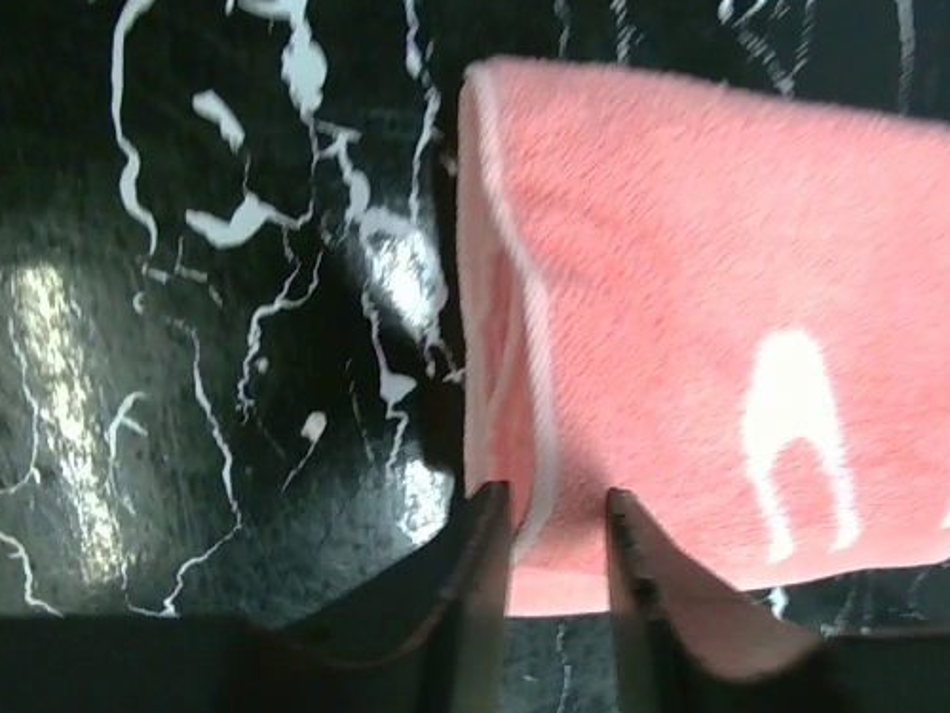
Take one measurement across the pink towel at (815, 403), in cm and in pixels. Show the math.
Real span ≈ 12.6 cm
Edges: (815, 105), (815, 577)
Apparent span = 577 - 105 = 472 px
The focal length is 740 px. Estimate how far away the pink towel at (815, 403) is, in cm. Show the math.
Distance from the camera = focal length * real span / apparent span = 740 * 12.6 / 472 = 19.8 cm
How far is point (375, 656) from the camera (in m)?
0.066
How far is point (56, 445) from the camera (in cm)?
15.4
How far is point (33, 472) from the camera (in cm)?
15.4
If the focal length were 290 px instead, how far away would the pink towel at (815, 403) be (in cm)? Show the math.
Distance from the camera = focal length * real span / apparent span = 290 * 12.6 / 472 = 7.7 cm
